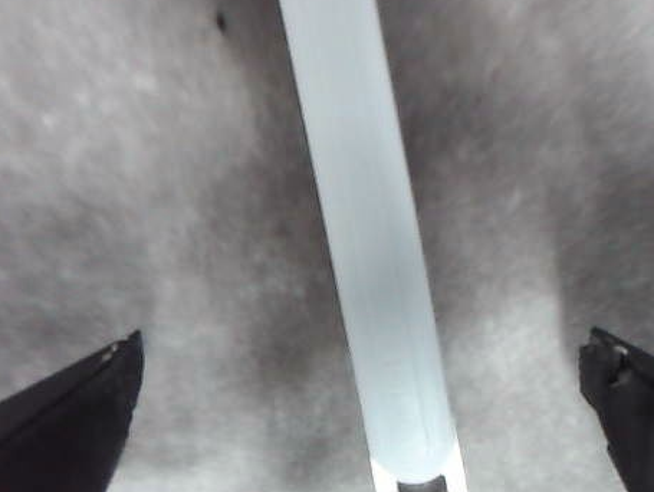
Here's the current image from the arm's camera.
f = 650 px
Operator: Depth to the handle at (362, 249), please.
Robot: About 0.140m
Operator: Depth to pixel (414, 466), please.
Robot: About 0.138m
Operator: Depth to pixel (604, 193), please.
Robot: About 0.145m
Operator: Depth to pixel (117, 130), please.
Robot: About 0.147m
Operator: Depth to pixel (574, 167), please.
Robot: About 0.145m
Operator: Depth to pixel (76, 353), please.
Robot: About 0.147m
